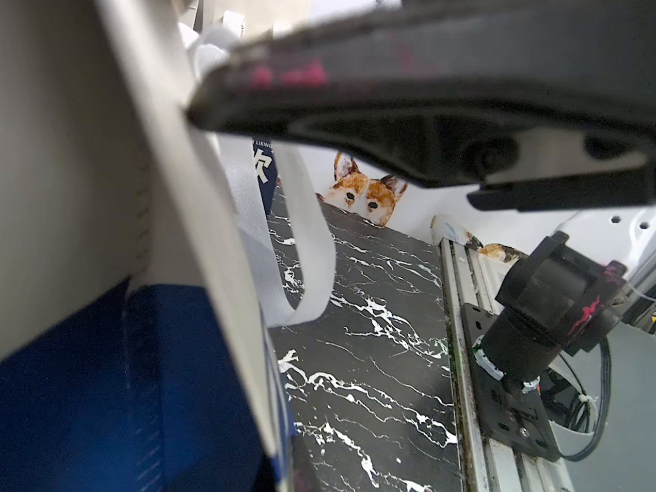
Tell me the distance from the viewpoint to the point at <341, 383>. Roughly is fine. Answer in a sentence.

From where the picture was taken, the point at <341, 383> is about 13 inches away.

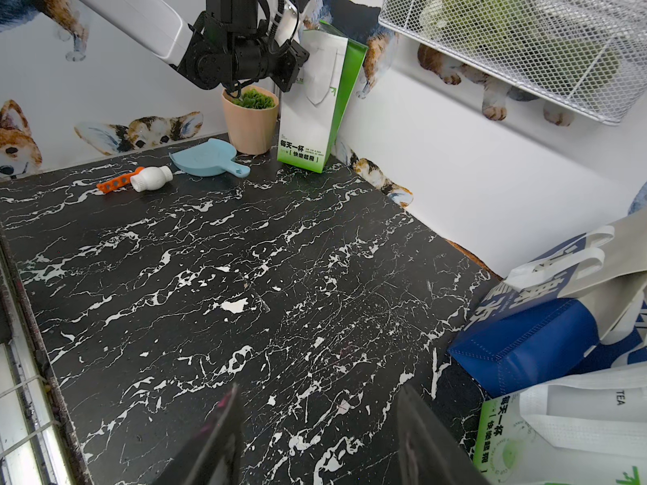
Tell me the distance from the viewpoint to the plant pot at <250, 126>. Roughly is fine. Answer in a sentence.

From where the picture was taken, the plant pot at <250, 126> is about 26 inches away.

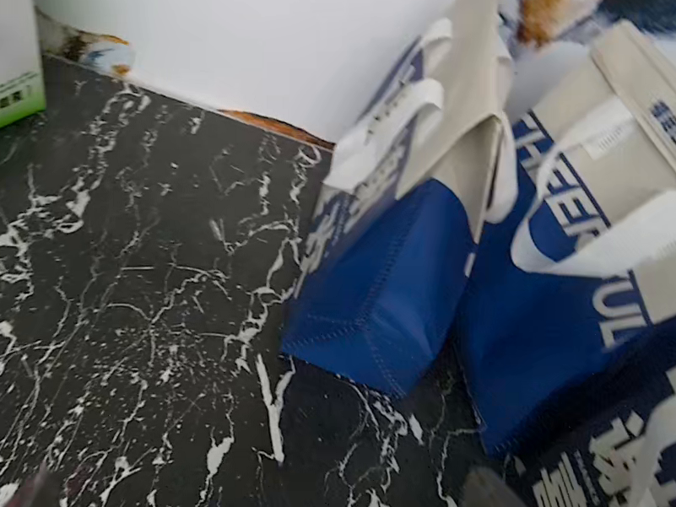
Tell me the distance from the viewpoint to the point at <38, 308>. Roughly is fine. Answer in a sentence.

From where the picture was taken, the point at <38, 308> is about 17 inches away.

